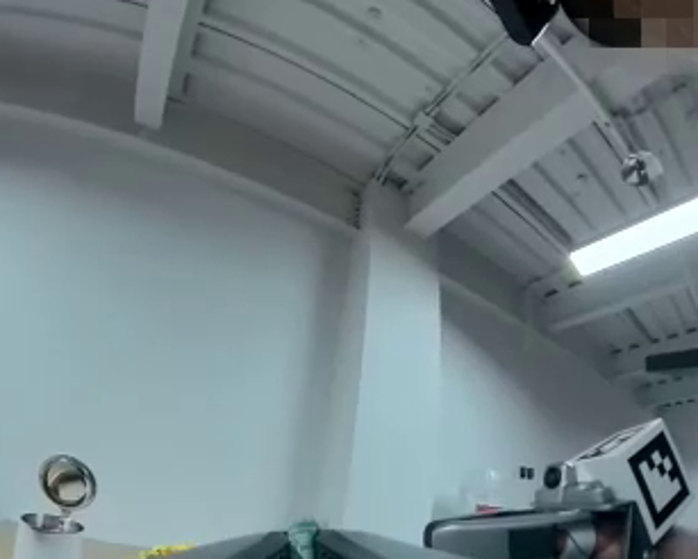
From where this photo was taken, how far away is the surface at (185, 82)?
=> It's 1.63m away.
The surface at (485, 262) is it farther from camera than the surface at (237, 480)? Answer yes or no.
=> Yes
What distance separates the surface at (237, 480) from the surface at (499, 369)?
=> My estimate is 2.02m.
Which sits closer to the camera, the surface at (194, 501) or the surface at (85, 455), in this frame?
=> The surface at (85, 455), by the look of it.
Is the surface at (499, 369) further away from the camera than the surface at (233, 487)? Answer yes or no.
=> Yes
